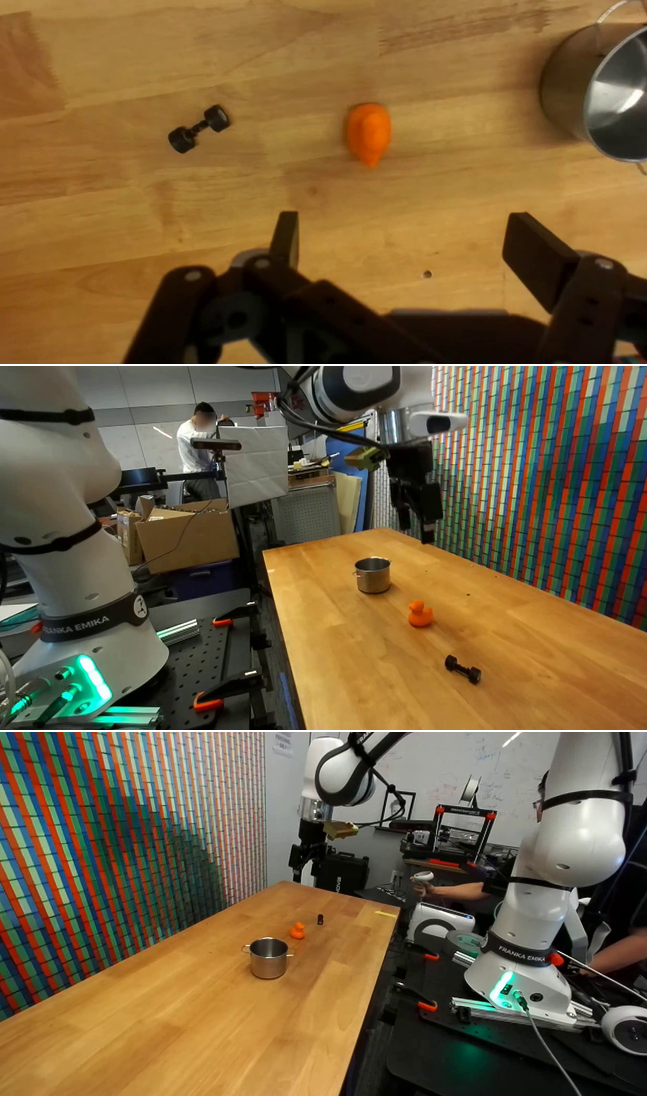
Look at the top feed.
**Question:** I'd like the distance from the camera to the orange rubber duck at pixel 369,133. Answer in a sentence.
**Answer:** From the viewpoint of this photo, the orange rubber duck at pixel 369,133 is 300 mm away.

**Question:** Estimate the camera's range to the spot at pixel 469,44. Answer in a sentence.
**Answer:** The distance from the camera to the spot at pixel 469,44 comes out to 314 mm.

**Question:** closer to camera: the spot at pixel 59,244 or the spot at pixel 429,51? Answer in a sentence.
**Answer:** From the camera's viewpoint, the closer of the spot at pixel 59,244 and the spot at pixel 429,51 is the spot at pixel 429,51.

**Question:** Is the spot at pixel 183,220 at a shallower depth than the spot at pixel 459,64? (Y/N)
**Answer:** N

